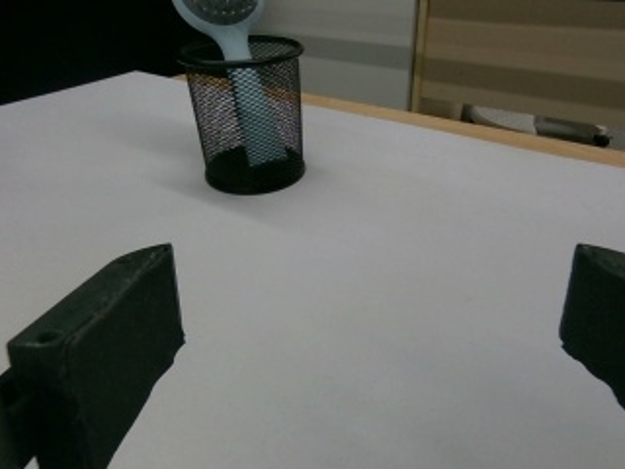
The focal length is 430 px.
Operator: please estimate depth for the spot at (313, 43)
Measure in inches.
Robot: 64 in.
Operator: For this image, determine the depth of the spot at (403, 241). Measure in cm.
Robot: 27 cm.
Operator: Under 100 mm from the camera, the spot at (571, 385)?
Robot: No.
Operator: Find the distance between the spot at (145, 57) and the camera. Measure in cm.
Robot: 106 cm.
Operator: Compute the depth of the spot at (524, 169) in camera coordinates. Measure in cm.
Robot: 35 cm.
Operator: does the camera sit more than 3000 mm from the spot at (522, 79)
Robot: No.
